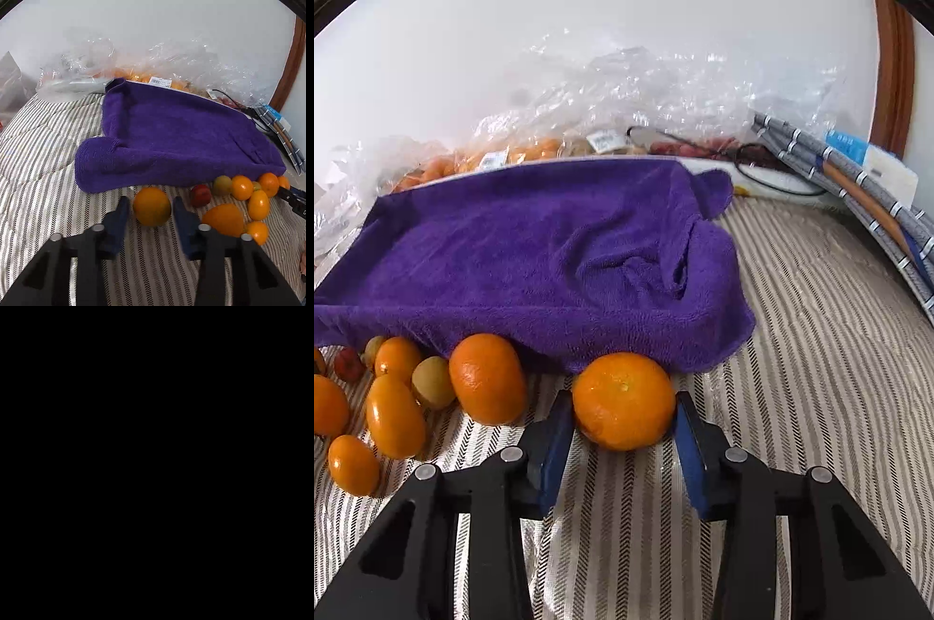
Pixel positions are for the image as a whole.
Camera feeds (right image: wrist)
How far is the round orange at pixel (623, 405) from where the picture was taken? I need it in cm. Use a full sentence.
Seen from the camera, the round orange at pixel (623, 405) lies at a depth of 10.0 cm.
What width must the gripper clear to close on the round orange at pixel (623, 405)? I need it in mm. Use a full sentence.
The physical width of the round orange at pixel (623, 405) comes out to 39 mm.
